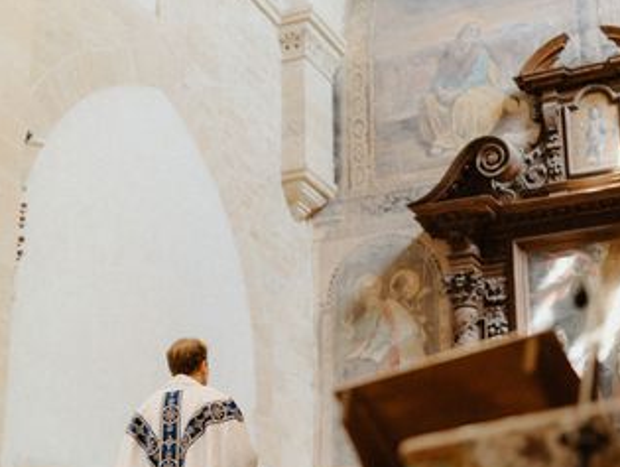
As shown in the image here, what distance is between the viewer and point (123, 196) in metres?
12.3

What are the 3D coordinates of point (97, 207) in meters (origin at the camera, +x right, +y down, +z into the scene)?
(-1.93, -0.23, 11.95)

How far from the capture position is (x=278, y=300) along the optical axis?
15022 mm

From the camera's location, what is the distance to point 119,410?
11749 mm

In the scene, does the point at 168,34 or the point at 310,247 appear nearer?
the point at 168,34

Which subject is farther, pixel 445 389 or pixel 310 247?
pixel 310 247

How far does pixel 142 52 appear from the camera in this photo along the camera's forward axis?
1310cm

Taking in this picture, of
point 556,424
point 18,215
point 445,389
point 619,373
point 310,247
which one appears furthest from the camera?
point 310,247

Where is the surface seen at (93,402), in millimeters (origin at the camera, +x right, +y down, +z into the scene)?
(-1886, 1475, 11416)

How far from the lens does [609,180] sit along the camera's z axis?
1429 cm

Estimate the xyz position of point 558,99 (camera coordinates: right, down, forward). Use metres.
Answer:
(2.76, -1.49, 14.93)

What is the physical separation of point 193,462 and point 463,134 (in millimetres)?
9944

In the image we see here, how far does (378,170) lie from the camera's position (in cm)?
1615

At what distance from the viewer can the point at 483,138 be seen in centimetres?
1489

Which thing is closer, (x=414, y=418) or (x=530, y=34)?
(x=414, y=418)

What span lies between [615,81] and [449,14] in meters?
2.58

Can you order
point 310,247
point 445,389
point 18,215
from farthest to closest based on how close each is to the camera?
point 310,247, point 18,215, point 445,389

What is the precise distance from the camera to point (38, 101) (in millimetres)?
11369

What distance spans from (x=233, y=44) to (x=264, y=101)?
0.87 meters

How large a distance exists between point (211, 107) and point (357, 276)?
2.86 metres

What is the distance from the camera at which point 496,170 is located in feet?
48.3

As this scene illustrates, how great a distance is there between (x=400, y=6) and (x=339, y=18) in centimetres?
81

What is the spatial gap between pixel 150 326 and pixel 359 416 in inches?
388
